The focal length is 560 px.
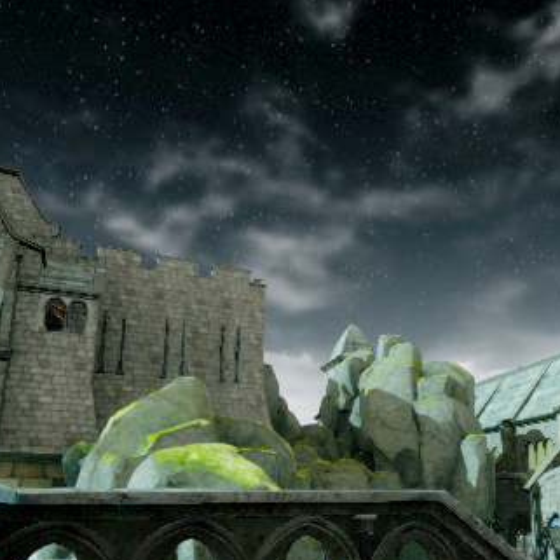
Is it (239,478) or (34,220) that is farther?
(34,220)

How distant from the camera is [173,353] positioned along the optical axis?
33776 mm

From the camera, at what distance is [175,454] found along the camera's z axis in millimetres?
13830

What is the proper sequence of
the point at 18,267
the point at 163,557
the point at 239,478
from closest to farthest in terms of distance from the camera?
the point at 163,557, the point at 239,478, the point at 18,267

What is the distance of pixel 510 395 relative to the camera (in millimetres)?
43659

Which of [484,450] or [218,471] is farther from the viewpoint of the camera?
[484,450]

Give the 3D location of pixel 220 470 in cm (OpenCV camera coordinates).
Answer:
(-143, 469, 1337)

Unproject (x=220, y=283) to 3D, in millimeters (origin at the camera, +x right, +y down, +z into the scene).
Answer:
(-3447, 605, 36320)

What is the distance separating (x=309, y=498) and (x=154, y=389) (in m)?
29.7

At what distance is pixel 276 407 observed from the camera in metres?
44.6

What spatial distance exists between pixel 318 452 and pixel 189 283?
13.3 metres

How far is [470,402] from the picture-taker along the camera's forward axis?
3546cm

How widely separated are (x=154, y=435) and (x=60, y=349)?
10.8m

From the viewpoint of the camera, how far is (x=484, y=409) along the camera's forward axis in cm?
4570

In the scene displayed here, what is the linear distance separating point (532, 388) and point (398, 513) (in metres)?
41.6

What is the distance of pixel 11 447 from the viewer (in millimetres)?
26843

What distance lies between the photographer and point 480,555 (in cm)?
433

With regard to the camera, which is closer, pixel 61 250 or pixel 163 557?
pixel 163 557

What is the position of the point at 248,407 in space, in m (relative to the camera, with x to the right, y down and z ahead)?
(-1.81, 7.85, 33.42)

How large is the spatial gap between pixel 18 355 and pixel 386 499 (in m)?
28.2

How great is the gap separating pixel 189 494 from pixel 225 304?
32143mm

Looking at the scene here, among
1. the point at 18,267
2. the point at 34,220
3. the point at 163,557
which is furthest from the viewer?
the point at 34,220

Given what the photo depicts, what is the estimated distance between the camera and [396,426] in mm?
35191
